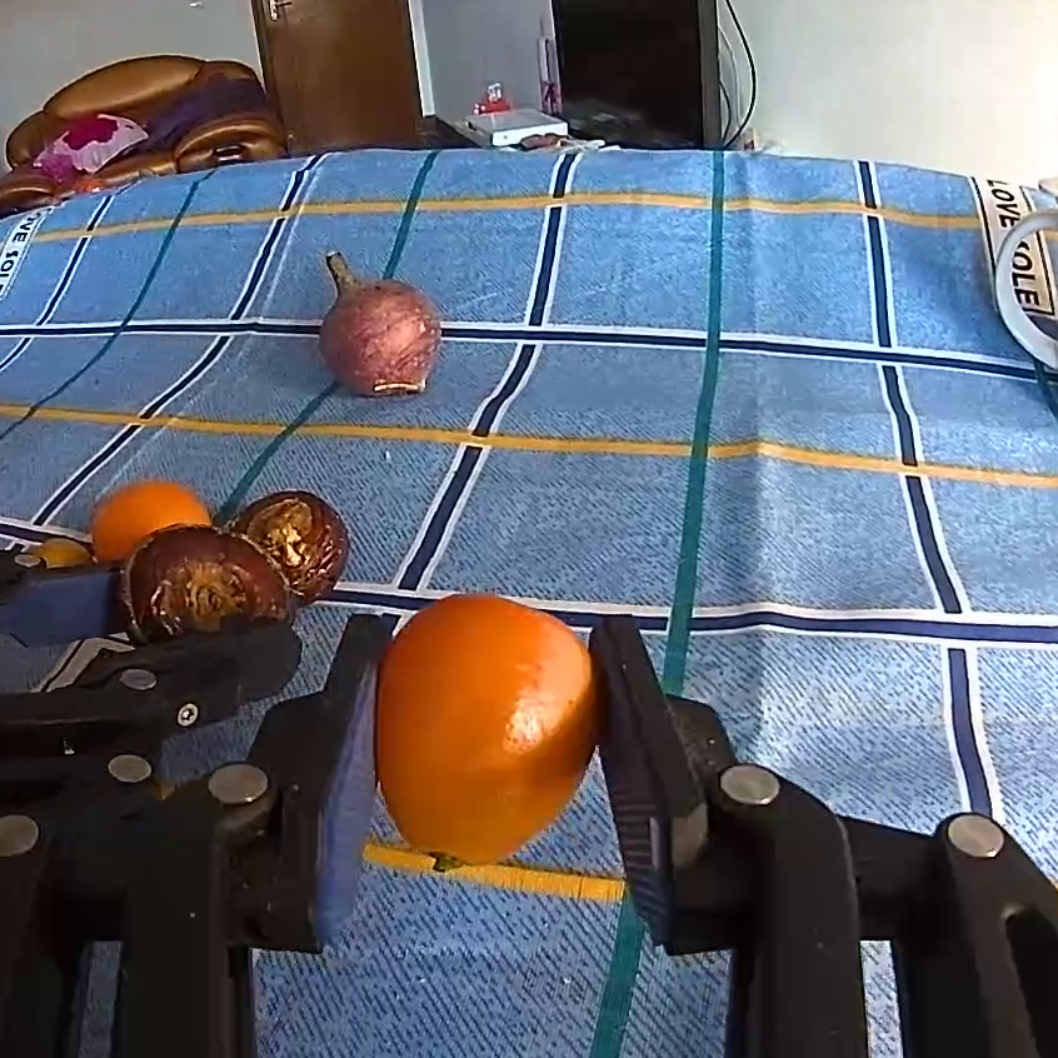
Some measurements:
- Dragging both straight at the camera, does the orange @ (485, 685) reach it before the purple-brown fruit @ (382, 330)?
(A) yes
(B) no
- (A) yes
- If each object's y is its pixel distance from the top edge of the image, which is farther from zero, the purple-brown fruit @ (382, 330) or the orange @ (485, 685)?
(A) the purple-brown fruit
(B) the orange
- (B) the orange
- If the picture were flipped upside down, would the purple-brown fruit @ (382, 330) be above the orange @ (485, 685)?
(A) no
(B) yes
- (A) no
- If a photographer sorted just the orange @ (485, 685) and the purple-brown fruit @ (382, 330) into near and far layers, would the purple-brown fruit @ (382, 330) go in the foreground or the background?
(A) the foreground
(B) the background
- (B) the background
